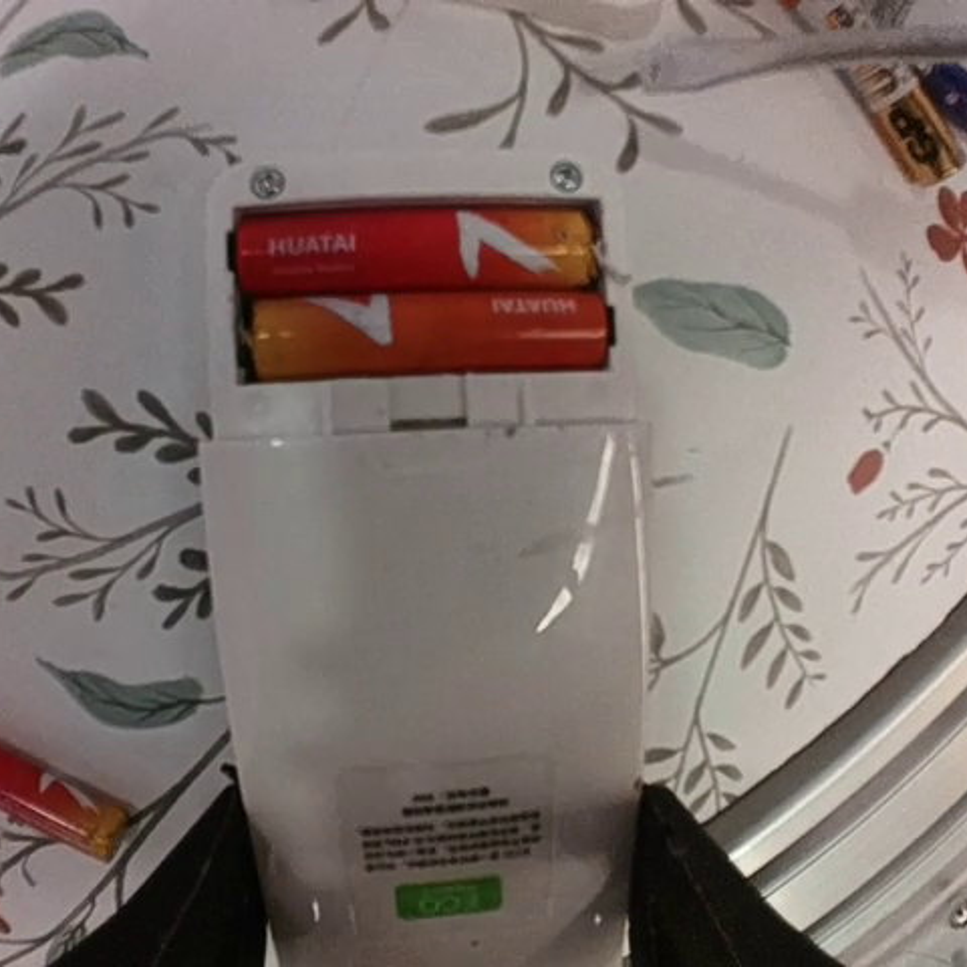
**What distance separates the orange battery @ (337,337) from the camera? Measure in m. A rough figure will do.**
0.08 metres

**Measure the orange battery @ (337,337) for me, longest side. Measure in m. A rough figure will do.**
0.04 metres

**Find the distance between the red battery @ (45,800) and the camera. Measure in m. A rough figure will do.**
0.09 metres

